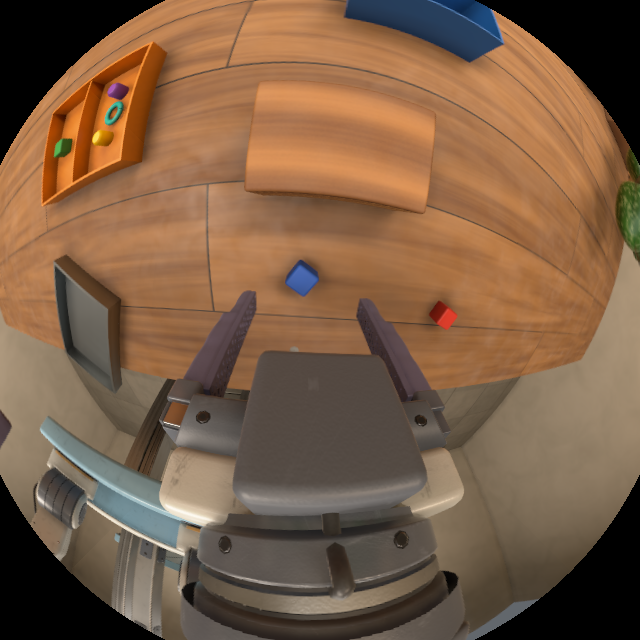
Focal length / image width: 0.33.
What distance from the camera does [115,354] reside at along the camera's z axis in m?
0.235

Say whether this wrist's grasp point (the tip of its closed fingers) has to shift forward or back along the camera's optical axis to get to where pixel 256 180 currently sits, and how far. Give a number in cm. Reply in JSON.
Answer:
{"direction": "back", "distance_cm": 5.3}

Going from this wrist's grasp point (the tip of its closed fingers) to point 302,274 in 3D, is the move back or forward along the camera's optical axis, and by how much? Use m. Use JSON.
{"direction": "forward", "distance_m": 0.019}

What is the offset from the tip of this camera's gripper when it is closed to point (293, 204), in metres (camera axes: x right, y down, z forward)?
(-0.015, -0.093, 0.009)

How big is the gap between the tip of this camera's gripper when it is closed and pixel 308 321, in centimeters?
7.4

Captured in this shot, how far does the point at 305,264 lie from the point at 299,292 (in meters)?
0.027

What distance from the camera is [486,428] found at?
206.9cm

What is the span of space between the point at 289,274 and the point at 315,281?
0.084ft

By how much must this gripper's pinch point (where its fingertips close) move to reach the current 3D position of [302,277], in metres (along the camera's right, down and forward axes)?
(-0.006, -0.025, 0.021)

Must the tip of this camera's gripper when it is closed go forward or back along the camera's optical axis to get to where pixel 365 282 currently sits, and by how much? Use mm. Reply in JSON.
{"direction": "forward", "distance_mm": 52}

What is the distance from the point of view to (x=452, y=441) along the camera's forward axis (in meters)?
2.255

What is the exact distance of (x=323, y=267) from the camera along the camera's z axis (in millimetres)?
210

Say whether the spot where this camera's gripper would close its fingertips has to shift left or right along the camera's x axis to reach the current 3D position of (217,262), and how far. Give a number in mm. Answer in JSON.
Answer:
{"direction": "left", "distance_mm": 96}

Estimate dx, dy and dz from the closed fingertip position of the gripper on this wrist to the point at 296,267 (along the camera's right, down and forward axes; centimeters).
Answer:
(-1.1, -3.4, 1.8)

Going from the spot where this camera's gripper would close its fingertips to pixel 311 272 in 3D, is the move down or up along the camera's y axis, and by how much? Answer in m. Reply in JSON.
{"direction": "up", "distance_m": 0.030}

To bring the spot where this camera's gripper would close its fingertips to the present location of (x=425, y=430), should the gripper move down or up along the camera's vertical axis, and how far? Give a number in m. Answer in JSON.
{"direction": "down", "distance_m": 0.047}

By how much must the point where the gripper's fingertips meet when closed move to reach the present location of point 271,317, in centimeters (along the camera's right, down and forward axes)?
(-4.4, 1.0, 6.7)

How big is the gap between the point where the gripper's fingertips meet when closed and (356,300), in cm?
8.0

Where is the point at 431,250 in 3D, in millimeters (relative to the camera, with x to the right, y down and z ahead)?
(122, -76, 204)
